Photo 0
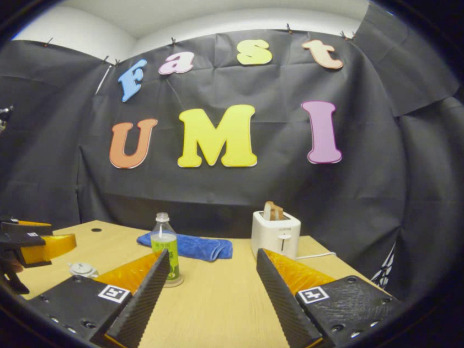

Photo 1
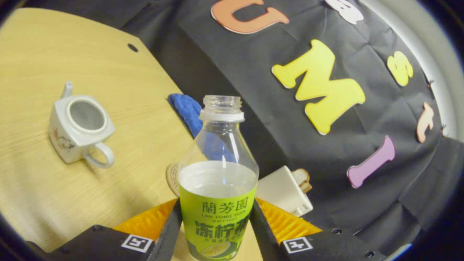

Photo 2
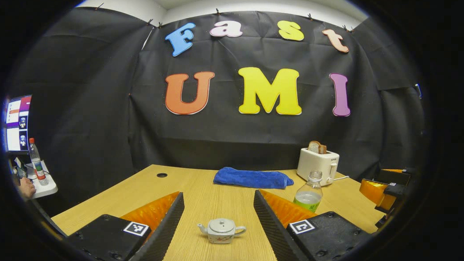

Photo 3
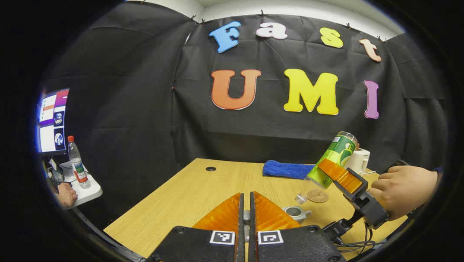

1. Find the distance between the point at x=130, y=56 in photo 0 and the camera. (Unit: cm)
Roughly 105.0 centimetres.
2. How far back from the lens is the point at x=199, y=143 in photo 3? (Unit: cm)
Roughly 86.3 centimetres.
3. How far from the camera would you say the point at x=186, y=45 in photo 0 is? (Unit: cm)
Roughly 89.9 centimetres.
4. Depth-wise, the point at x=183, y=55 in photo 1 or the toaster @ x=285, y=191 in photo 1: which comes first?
The toaster @ x=285, y=191 in photo 1.
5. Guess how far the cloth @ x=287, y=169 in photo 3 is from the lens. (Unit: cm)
Roughly 59.4 centimetres.
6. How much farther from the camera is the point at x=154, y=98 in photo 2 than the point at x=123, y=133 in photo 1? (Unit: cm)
50.5 centimetres.
